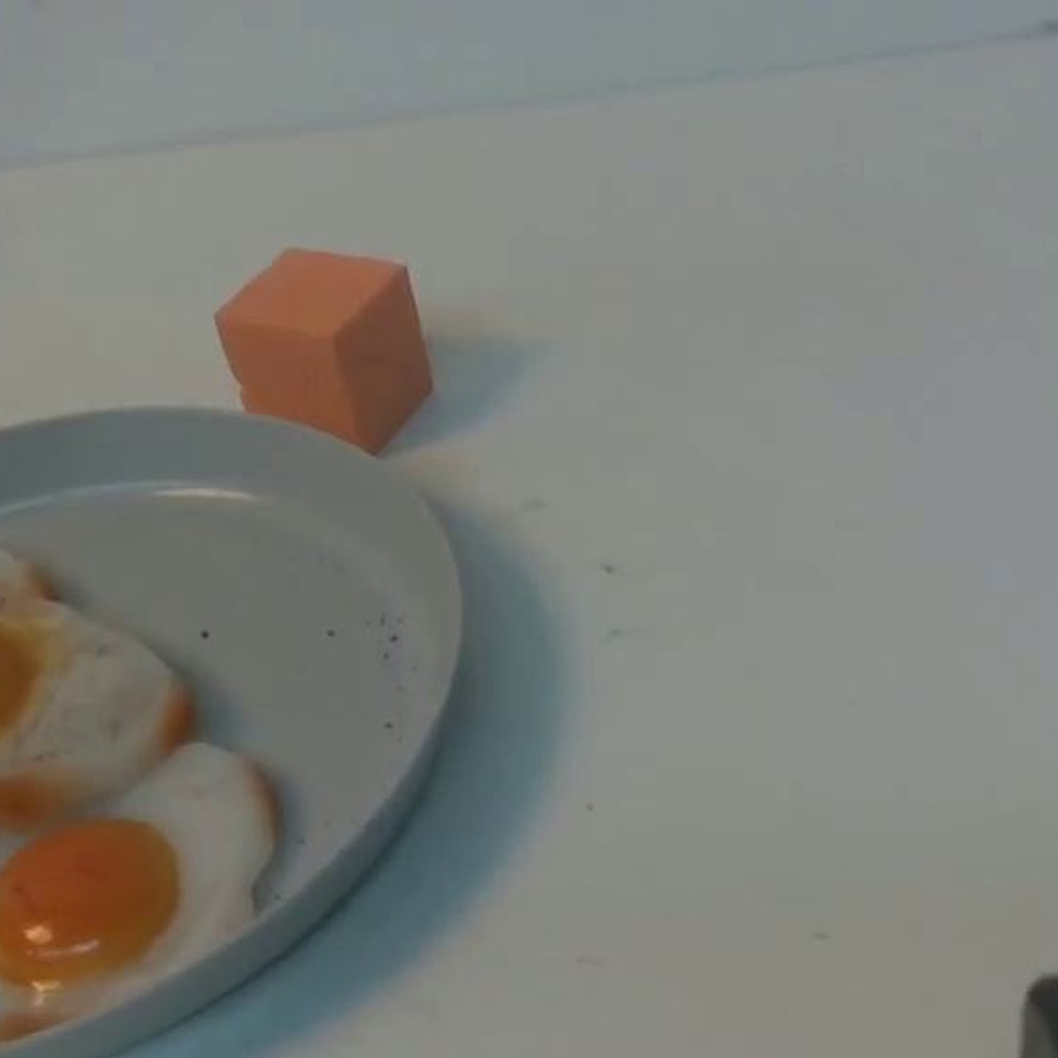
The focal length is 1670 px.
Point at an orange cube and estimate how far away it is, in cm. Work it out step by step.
Position in the image: (324, 348)
Opposite edges: (226, 304), (429, 373)
Size in the image = sqrt((429 - 226)^2 + (373 - 304)^2) = 214 px
Physical size ≈ 5.8 cm
Depth = focal length * physical size / size in the image = 1670 * 5.8 / 214 = 45.3 cm
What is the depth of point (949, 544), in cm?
40.2
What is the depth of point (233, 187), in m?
0.58
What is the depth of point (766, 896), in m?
0.33
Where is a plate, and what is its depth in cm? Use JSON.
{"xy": [219, 529], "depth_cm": 42.3}
